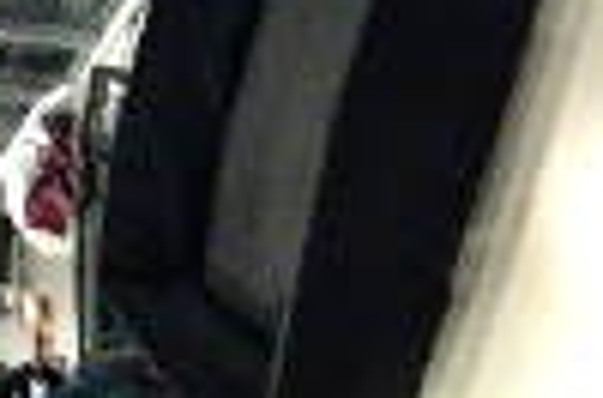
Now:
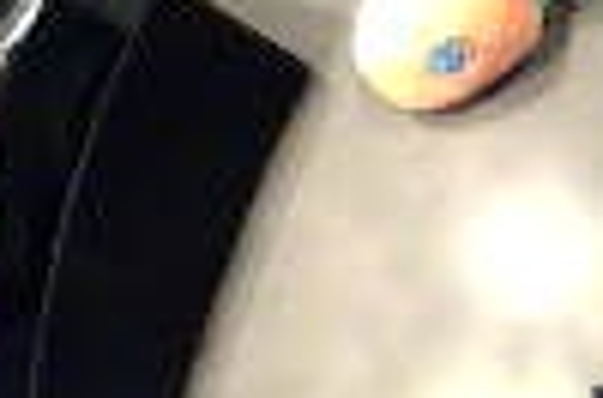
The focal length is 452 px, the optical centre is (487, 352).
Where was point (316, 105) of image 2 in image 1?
out of view
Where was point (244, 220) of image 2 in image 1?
[511, 90]
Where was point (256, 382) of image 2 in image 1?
[561, 264]
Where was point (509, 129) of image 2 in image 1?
out of view
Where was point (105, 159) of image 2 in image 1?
out of view
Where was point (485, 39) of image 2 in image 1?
out of view
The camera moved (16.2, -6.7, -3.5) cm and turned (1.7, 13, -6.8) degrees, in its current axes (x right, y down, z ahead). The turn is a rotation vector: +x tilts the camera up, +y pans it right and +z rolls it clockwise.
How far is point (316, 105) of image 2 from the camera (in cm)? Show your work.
In image 1: out of view, so can't triangulate
Estimated depth: about 29.6 cm
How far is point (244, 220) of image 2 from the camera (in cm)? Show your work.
In image 1: (511, 90)
Lens distortion: too large to triangulate
Estimated depth: about 31.9 cm
